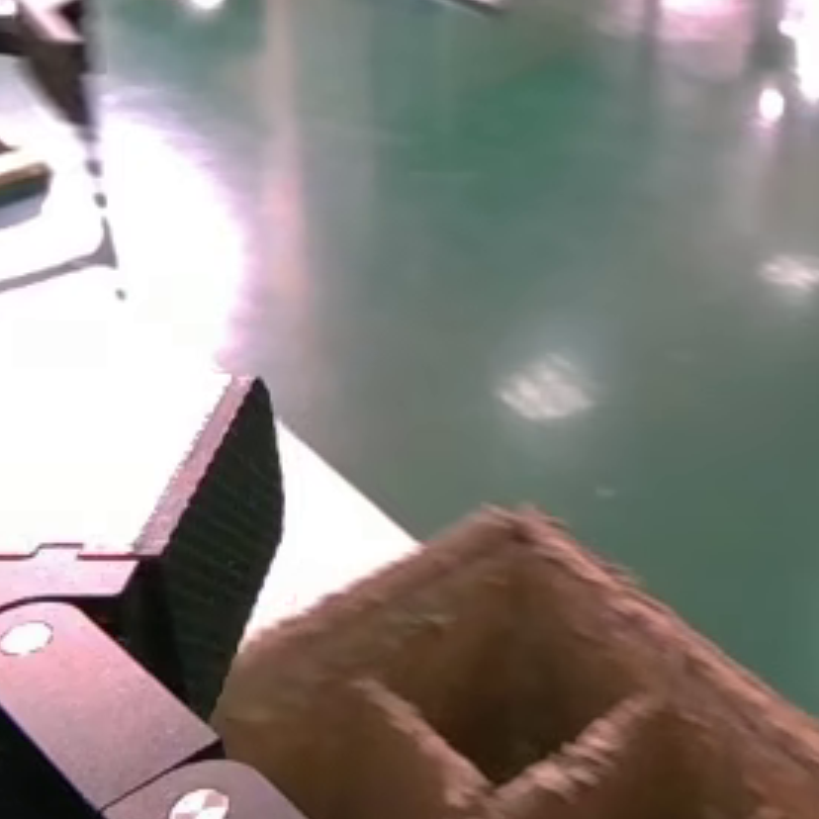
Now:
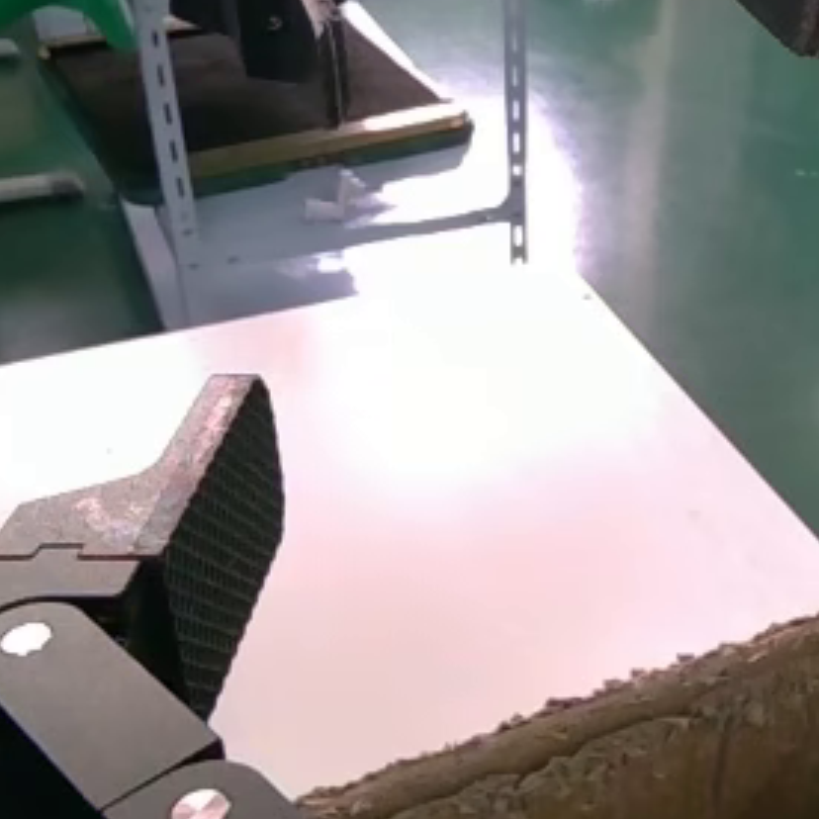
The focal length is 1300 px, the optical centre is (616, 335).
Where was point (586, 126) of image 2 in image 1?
[195, 154]
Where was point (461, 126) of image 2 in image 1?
[37, 174]
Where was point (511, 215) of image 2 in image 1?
[106, 258]
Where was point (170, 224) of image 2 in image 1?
out of view
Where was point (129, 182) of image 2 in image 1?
out of view
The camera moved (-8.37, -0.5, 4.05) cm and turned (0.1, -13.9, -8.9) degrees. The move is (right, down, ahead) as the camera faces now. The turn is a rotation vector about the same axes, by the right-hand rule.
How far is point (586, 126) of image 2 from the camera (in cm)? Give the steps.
In image 1: (195, 154)
Lens distortion: small
With the camera's turn undone = (195, 154) rotated by (-0.1, 13.9, 8.9) degrees = (554, 128)
Disparity in x = 554 - 586 = -32 px
Pixels from centre = 554 - 616 = -62 px
Depth = (focal length · move right - pixels from centre · move ahead) / disparity = (1300 · (-8.37) - (-62) · 4.05) / (-32) = (-10881 - (-251.1)) / (-32) = -10629.9 / (-32) = 332.2 cm
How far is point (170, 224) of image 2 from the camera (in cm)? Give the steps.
In image 1: out of view, so can't triangulate
Depth ≈ 165.4 cm
